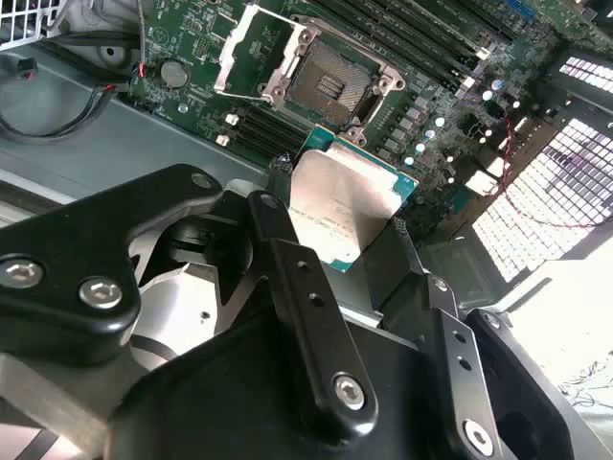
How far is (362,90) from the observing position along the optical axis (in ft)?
0.997

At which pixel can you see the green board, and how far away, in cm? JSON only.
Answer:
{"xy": [192, 43], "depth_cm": 28.8}

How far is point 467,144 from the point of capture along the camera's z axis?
1.084ft

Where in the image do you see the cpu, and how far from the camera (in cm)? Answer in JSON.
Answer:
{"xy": [345, 205], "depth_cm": 16.1}

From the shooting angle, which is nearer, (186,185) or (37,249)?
(37,249)

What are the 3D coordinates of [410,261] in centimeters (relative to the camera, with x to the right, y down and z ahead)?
(3.7, 1.2, 13.5)

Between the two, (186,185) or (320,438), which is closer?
(320,438)

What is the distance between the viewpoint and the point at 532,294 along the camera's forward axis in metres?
0.250

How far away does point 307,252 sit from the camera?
0.095m

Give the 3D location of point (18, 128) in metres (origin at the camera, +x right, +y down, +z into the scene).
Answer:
(-0.177, -0.061, 0.232)

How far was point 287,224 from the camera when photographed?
109 millimetres

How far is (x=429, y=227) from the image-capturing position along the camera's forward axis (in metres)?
0.380

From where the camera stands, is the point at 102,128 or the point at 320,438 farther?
the point at 102,128

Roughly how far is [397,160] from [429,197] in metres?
0.052

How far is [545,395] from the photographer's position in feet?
0.305

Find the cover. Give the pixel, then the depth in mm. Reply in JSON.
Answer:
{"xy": [232, 46], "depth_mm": 240}

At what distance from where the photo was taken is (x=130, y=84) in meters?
0.306

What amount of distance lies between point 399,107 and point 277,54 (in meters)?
0.108

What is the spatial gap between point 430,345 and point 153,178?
0.082 metres

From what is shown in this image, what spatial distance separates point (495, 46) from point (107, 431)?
331 mm
